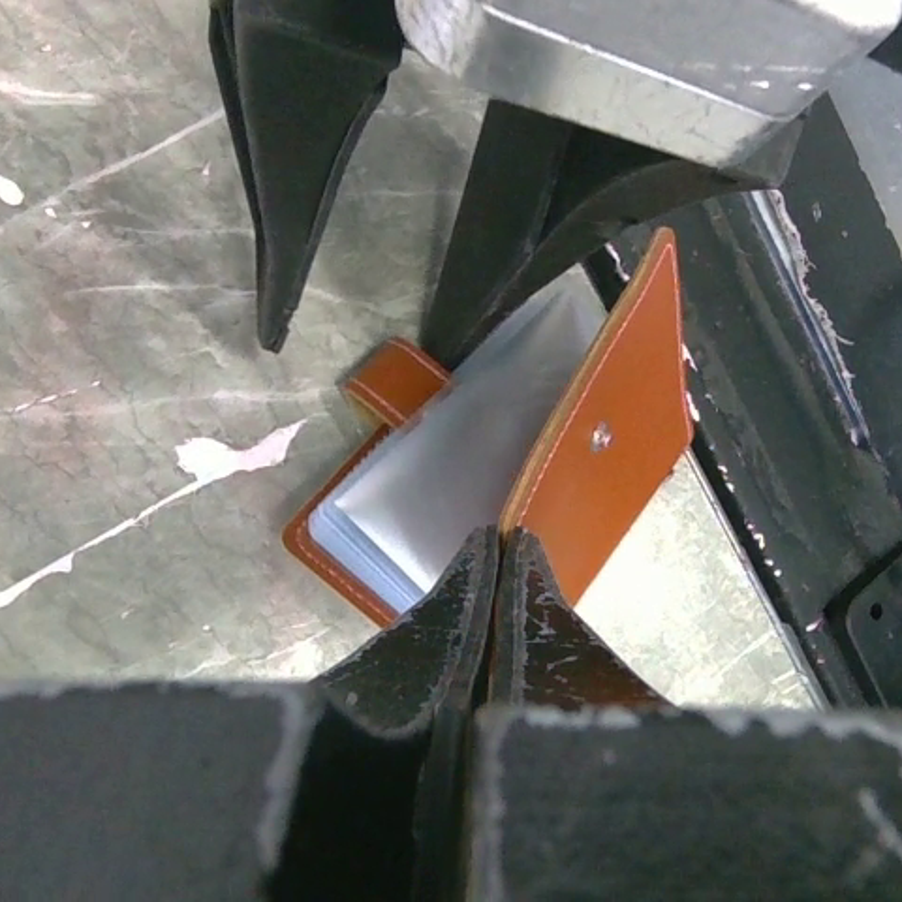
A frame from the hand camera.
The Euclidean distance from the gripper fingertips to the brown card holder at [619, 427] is 5.6 cm.
